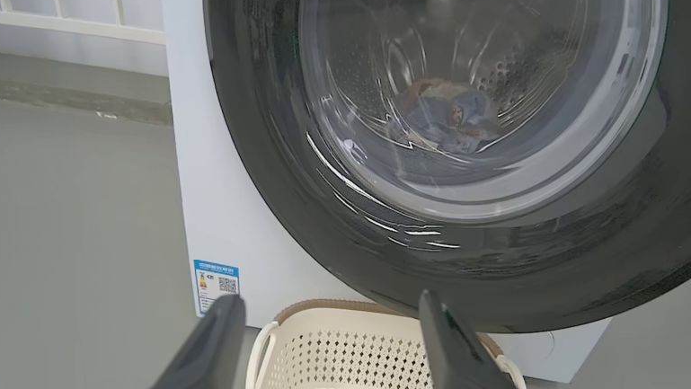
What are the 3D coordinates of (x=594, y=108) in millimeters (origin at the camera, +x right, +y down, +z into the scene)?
(236, -82, 422)

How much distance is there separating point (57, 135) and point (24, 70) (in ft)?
1.006

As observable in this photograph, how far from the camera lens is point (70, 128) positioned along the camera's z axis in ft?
3.961

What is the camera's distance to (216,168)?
50.8cm

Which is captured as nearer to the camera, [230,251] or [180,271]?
[230,251]

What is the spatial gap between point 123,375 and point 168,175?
54.8 cm

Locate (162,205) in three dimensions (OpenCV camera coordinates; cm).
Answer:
(-38.3, 2.4, 91.5)

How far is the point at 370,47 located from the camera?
1.497 ft

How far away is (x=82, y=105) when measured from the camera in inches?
50.14

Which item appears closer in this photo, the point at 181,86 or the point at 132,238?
the point at 181,86

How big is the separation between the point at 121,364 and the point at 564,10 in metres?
0.667

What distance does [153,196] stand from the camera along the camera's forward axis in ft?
3.090

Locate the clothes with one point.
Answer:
(440, 111)

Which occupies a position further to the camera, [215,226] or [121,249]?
[121,249]

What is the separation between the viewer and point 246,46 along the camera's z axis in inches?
16.02

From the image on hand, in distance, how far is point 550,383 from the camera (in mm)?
625

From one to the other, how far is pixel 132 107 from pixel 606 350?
4.077 feet

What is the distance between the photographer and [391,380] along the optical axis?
577mm
